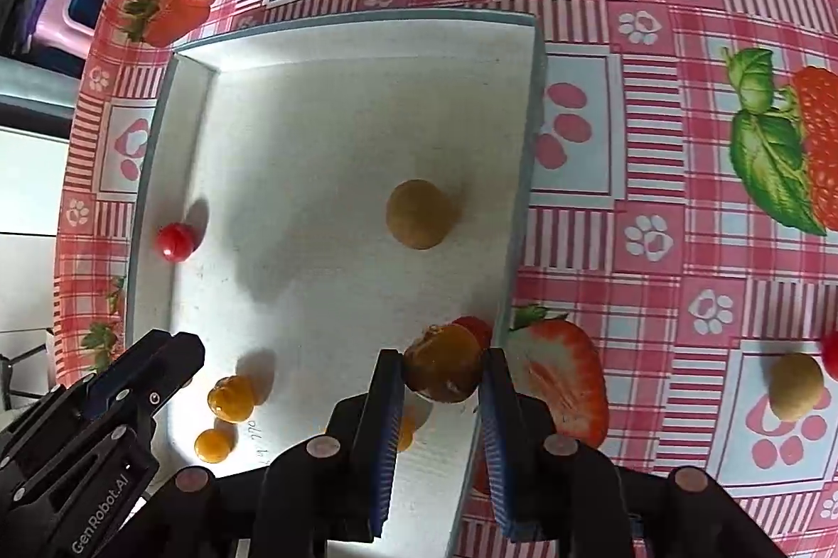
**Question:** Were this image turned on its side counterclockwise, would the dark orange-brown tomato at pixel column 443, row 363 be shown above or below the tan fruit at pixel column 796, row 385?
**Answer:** below

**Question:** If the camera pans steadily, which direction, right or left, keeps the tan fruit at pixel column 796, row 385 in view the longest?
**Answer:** right

